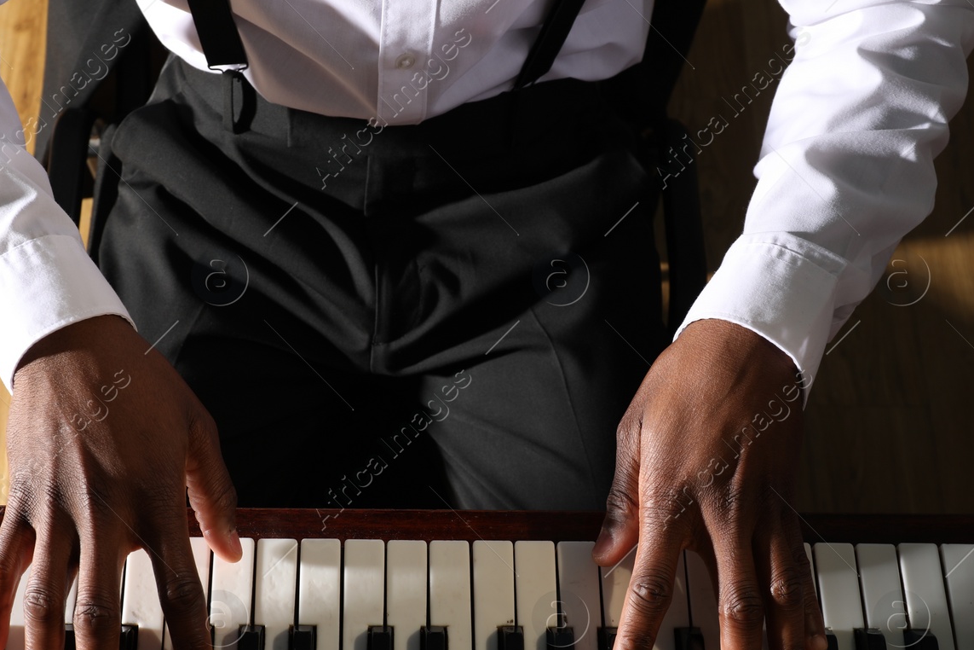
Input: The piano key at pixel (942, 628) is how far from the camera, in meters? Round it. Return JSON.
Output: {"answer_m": 0.67}
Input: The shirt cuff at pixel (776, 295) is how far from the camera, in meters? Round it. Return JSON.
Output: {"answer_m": 0.68}
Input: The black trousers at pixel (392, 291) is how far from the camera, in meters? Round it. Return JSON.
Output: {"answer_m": 0.78}
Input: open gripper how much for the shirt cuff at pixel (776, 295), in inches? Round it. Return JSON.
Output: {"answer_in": 3}
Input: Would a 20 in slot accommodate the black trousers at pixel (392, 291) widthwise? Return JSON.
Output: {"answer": true}
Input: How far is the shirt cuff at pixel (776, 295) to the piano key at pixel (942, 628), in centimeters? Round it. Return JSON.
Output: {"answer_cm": 22}
